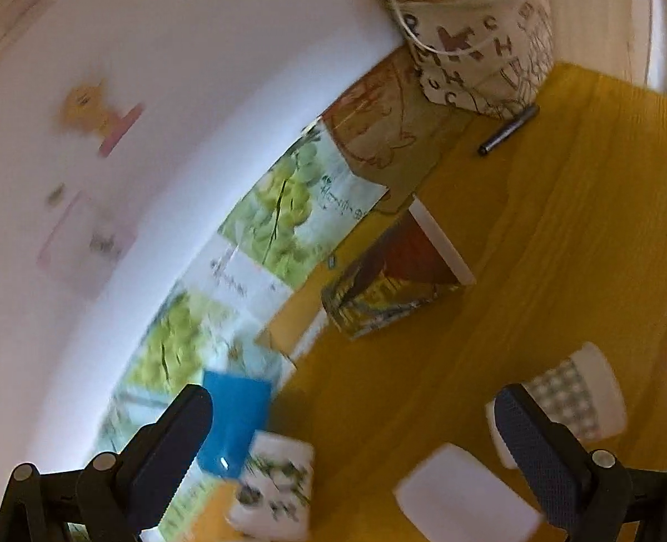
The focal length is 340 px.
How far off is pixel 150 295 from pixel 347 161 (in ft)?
0.88

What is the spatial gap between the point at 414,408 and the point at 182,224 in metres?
0.27

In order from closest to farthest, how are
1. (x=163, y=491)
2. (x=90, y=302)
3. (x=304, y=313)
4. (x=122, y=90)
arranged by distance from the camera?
1. (x=163, y=491)
2. (x=122, y=90)
3. (x=90, y=302)
4. (x=304, y=313)

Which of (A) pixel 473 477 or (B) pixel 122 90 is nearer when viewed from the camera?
(A) pixel 473 477

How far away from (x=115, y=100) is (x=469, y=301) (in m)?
0.34

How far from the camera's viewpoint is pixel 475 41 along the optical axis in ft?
0.91

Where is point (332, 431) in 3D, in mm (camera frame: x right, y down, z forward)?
(-2, 147, 290)

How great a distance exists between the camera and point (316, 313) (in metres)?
0.36

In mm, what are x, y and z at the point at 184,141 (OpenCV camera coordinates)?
(-130, -113, 263)

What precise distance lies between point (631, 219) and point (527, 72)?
8.42 inches

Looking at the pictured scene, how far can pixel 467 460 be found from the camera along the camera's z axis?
195mm

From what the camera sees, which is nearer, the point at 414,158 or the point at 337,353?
the point at 337,353

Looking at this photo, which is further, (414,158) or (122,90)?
(414,158)

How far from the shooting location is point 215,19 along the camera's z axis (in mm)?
221

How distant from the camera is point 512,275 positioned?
0.910 ft

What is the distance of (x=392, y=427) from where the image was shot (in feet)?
0.88

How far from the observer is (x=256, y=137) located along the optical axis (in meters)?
0.31

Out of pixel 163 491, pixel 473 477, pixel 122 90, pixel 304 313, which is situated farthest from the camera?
pixel 304 313

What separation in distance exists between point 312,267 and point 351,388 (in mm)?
146

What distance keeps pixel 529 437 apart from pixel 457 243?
26.2 cm

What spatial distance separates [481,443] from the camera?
0.745ft

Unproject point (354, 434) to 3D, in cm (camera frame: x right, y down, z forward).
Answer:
(1.8, 14.5, 28.0)

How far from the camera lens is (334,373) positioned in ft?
1.04
